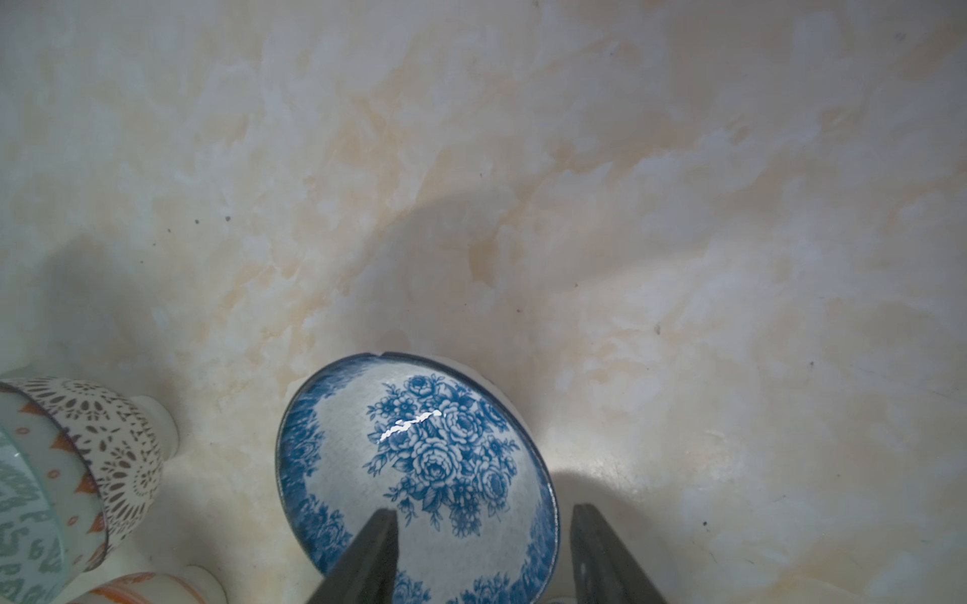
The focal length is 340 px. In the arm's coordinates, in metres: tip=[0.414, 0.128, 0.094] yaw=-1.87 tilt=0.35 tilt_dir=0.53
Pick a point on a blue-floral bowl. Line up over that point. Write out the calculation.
Blue-floral bowl: pixel (401, 433)
Going straight down, the gripper lands at: (523, 383)
Offset right in the picture ≈ -0.051 m
Offset up in the picture ≈ -0.015 m
Picture right, in the arm's axes = (cos(yaw), sin(yaw)) = (cos(-1.87), sin(-1.87)) = (-0.295, -0.956)
Picture up, in the arm's axes = (-sin(yaw), cos(yaw)) = (0.956, -0.295)
Move = offset right * picture right + offset up * picture up = -0.051 * (-0.295, -0.956) + (-0.015) * (0.956, -0.295) = (0.001, 0.053) m
New position = tip + move = (0.414, 0.128) + (0.001, 0.053) = (0.415, 0.181) m
Distance to move = sqrt(0.001^2 + 0.053^2) = 0.053 m
Lined up already (within 0.02 m)? 0.053 >= 0.02, so no
